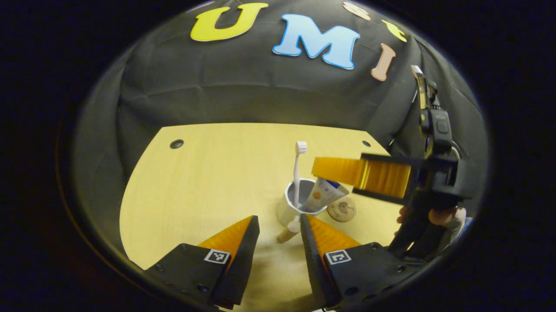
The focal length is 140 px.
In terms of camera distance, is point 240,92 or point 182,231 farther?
point 240,92

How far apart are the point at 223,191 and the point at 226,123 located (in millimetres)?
407

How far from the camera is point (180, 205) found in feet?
0.87

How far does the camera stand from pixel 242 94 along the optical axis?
52.0 cm

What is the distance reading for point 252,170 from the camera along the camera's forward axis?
0.41 metres

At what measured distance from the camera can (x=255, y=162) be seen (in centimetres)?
43.8

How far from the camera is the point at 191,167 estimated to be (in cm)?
36.8

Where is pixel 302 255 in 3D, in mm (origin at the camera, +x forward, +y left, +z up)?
(232, -51, -239)

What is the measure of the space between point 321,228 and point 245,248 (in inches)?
2.82

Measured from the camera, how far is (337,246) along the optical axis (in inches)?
3.01

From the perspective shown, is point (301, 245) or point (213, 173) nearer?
point (301, 245)

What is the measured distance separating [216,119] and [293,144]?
1.248 ft

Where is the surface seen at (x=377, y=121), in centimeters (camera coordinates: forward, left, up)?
(66.8, -60.7, 26.5)

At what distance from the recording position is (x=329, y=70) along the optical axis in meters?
0.48

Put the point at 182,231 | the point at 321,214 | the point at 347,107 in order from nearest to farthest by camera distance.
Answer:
the point at 182,231, the point at 321,214, the point at 347,107

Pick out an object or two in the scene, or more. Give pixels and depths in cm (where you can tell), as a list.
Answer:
- cup (289, 208): 23.3 cm
- toothbrush (297, 173)
- toothpaste (321, 197): 18.2 cm
- coaster (342, 209): 34.0 cm

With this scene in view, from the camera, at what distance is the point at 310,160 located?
0.49 metres

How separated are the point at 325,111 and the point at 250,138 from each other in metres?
0.41
